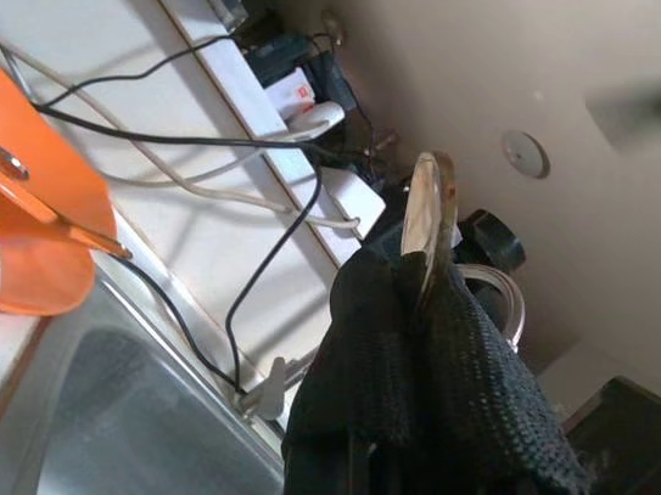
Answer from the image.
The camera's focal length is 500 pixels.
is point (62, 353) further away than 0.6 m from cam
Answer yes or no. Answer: No
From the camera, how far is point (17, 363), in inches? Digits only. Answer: 10.7
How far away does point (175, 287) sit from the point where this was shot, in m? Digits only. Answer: 0.569
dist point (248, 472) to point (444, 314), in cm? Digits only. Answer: 56.6
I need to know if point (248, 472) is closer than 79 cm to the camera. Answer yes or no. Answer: Yes
